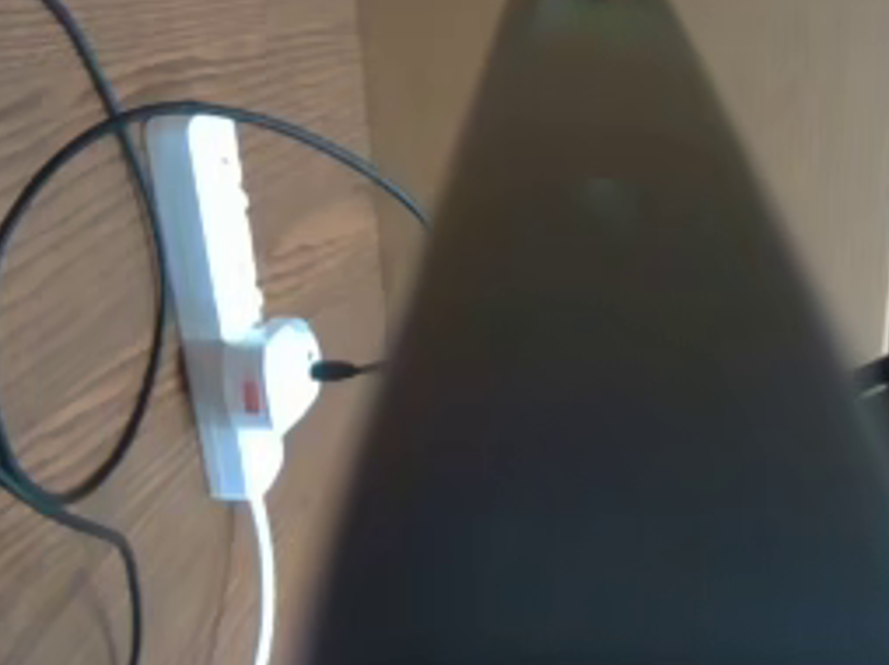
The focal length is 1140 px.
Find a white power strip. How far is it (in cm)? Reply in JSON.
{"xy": [253, 355], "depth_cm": 57.3}
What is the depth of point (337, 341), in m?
0.842
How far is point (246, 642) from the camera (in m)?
0.674
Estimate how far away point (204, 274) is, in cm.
56.5
